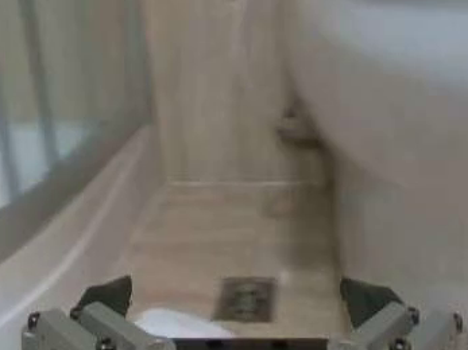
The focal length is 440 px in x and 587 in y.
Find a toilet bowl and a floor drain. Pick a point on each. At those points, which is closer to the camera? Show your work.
Toilet bowl: pixel (453, 86), depth ≈ 33.0 cm
Floor drain: pixel (247, 298), depth ≈ 79.7 cm
Depths: 33.0 < 79.7
Answer: toilet bowl
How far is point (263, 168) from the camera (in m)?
1.101
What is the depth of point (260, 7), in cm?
101.3
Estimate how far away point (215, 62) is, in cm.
106.3
